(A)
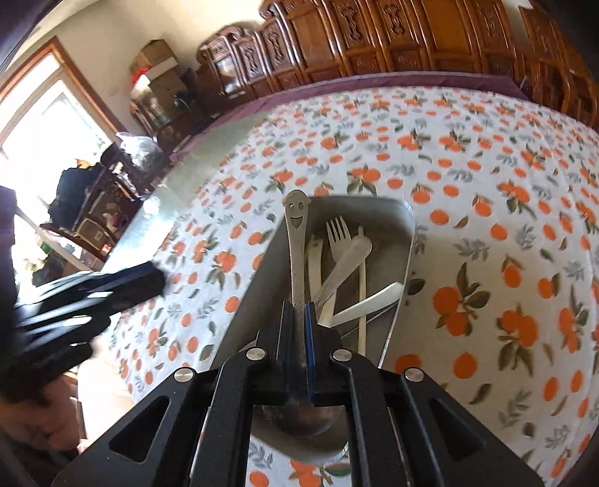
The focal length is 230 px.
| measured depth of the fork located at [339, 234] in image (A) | 23.6 cm |
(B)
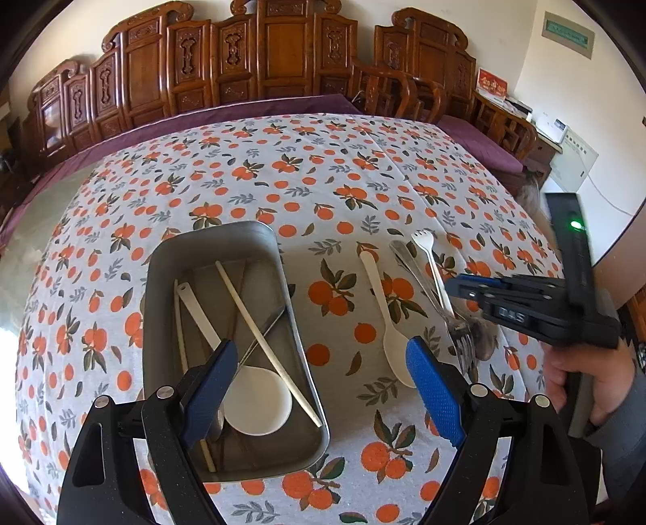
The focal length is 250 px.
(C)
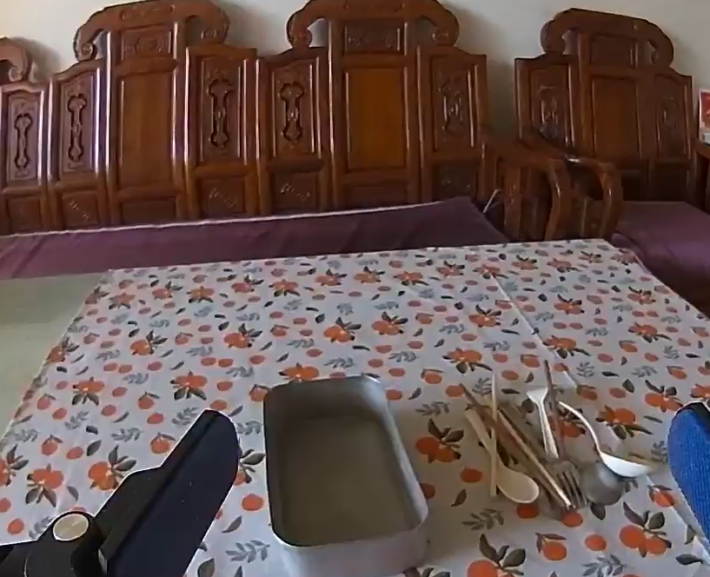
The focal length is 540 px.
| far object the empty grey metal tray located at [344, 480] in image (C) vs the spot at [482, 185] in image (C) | the spot at [482, 185] in image (C) |
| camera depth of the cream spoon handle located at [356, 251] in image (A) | 20.6 cm |
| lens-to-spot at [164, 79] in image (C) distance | 148.3 cm |
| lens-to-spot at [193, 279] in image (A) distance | 31.8 cm |
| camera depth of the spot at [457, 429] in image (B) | 6.3 cm |
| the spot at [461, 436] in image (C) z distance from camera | 53.9 cm |
